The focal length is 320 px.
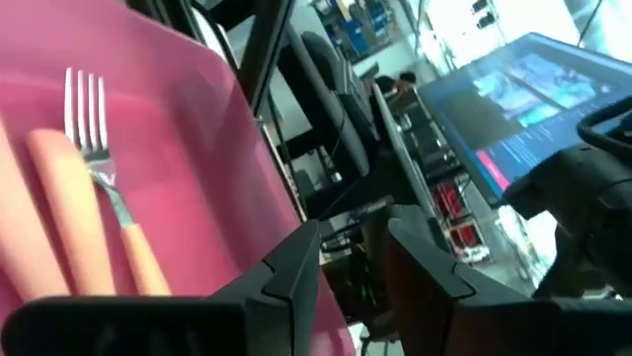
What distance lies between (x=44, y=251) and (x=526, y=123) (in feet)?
2.933

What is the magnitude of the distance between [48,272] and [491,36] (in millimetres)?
3816

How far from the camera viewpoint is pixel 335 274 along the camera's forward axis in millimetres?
264

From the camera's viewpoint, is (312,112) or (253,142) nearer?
(253,142)

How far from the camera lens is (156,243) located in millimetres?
207

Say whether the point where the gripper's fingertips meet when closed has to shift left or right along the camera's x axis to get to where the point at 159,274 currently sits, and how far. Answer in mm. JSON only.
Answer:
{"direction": "left", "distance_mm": 104}

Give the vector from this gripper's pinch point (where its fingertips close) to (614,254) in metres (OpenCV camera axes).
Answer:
(0.141, 0.020, 0.053)

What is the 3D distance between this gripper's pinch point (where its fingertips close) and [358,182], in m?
0.622

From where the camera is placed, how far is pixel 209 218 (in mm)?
263

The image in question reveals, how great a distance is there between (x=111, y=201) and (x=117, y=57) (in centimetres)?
8.4

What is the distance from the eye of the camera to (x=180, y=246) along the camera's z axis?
22.3 centimetres

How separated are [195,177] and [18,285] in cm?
14.5

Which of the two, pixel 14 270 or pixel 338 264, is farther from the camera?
pixel 338 264

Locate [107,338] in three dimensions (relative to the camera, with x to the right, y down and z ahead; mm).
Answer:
(-24, 18, 36)

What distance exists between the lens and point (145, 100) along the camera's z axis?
9.31 inches

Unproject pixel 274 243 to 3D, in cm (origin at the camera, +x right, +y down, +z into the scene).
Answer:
(-3.6, 5.2, 26.1)

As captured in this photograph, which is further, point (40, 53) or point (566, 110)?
point (566, 110)

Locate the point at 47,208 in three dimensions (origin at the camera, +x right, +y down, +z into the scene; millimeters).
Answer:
(-135, 14, 158)

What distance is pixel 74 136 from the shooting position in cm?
18.1

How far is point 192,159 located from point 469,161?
2.280ft

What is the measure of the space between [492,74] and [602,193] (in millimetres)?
938

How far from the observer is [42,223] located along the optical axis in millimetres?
152

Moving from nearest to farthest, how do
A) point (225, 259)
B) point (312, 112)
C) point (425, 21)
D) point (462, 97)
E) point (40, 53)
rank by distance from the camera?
1. point (40, 53)
2. point (225, 259)
3. point (312, 112)
4. point (462, 97)
5. point (425, 21)

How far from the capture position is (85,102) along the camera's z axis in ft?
0.632

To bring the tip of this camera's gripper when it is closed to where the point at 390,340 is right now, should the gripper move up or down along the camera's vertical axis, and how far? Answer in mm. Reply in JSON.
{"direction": "down", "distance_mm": 100}

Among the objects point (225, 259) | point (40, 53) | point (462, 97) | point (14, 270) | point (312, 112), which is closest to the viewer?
point (14, 270)

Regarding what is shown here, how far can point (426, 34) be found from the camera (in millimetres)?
3239
